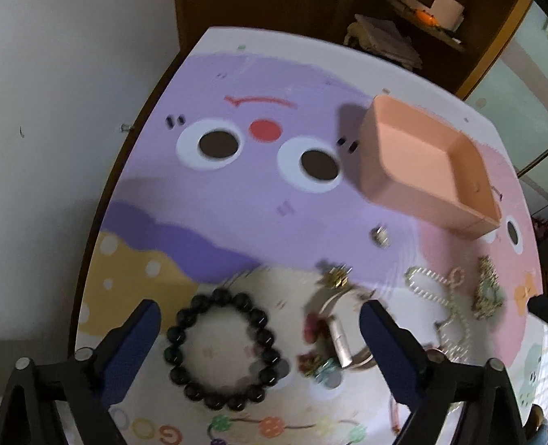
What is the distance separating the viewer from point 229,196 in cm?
21.3

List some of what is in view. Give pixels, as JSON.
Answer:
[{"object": "black bead bracelet", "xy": [224, 349]}]

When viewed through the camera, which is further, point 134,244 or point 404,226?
point 404,226

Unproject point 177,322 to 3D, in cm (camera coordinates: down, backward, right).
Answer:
(7.4, -16.5, -7.1)

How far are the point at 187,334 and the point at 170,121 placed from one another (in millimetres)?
213

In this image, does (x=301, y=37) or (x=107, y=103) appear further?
(x=107, y=103)

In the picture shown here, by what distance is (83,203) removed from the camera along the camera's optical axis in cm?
68.8

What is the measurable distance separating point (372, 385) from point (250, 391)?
0.103 metres

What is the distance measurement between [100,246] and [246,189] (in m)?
0.139

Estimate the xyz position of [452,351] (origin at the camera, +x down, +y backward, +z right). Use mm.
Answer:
(128, -183, 187)

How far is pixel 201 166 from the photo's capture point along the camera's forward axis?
0.221 m

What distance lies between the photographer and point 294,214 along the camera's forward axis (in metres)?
0.215

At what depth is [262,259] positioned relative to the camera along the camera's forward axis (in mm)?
195

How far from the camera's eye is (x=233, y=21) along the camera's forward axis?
1.047m

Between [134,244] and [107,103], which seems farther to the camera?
[107,103]

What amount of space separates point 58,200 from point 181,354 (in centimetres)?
72.1

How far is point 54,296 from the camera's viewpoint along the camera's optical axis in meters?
0.540

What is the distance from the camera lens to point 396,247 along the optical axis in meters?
0.218
